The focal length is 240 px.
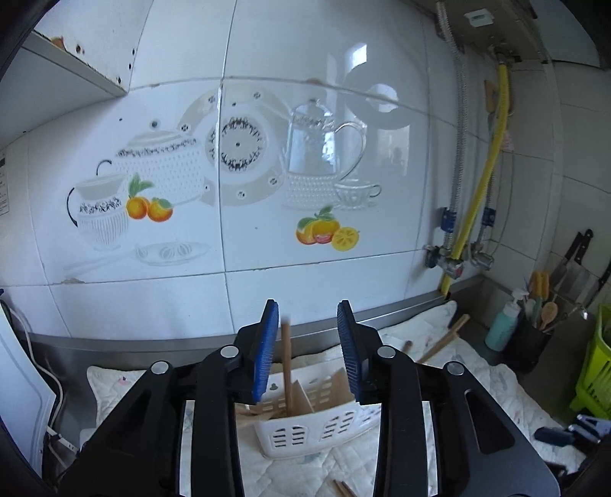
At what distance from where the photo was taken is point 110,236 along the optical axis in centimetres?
22.8

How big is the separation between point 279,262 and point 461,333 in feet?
1.699

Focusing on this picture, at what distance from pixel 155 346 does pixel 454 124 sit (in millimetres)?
659

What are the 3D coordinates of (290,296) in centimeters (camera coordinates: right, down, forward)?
(-2.6, 7.6, 35.3)

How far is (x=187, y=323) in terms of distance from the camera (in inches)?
12.17

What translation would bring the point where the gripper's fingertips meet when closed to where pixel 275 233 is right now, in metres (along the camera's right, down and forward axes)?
(-0.043, -0.052, 0.179)

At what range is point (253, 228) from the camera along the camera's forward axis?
29.8 cm

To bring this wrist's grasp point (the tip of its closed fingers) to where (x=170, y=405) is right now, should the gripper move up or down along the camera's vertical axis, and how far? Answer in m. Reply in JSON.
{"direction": "down", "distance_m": 0.017}

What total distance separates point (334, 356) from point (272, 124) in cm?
37.0

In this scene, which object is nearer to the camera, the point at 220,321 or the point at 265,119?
the point at 265,119

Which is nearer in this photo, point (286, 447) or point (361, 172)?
point (286, 447)

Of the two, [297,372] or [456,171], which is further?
[456,171]

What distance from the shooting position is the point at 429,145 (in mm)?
345

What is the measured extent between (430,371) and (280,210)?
0.857ft

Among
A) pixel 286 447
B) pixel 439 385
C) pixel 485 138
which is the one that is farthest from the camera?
pixel 485 138

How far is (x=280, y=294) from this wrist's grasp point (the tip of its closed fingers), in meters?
0.221

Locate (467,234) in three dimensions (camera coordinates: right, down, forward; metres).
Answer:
(0.339, -0.027, 0.417)

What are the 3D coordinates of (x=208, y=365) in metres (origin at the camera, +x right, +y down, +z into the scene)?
(-0.035, 0.041, 0.070)

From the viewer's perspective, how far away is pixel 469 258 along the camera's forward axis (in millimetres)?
446

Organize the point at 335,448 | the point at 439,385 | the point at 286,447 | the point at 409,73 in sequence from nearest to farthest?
the point at 439,385, the point at 286,447, the point at 335,448, the point at 409,73

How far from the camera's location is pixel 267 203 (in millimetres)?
292

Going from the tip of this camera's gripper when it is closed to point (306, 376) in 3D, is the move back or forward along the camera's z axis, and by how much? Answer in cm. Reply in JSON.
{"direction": "forward", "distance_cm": 12.6}

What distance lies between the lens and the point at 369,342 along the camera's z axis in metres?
0.090

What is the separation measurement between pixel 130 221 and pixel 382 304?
442mm

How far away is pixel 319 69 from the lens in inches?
9.77

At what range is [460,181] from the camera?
1.117 ft

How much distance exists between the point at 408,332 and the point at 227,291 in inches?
14.24
